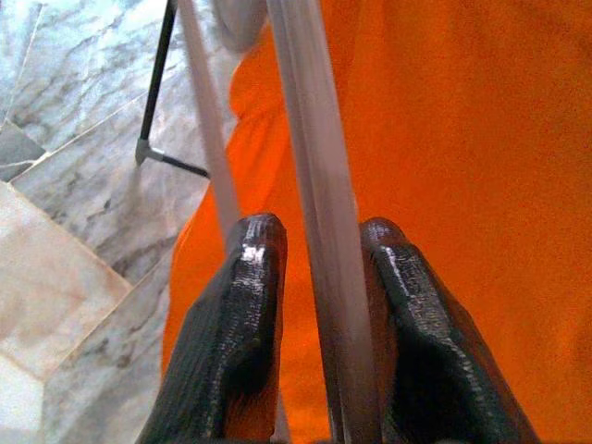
Prompt: Tell me the distance from the camera to the spot at pixel <371, 396>.
Response: 6.9 centimetres

Prompt: Depth reading at the spot at pixel <249, 295>?
Response: 6.4 centimetres

Prompt: Camera distance of the spot at pixel <158, 257>?
Response: 78.1 centimetres

Prompt: Estimate the distance between the camera and the spot at pixel <195, 308>.
Response: 6.4 centimetres

Prompt: how far away is the spot at pixel <118, 127> from the camera in this shot
Response: 84.6 centimetres

Prompt: Are the camera and the spot at pixel <43, 126> more than 100 centimetres apart?
Response: no

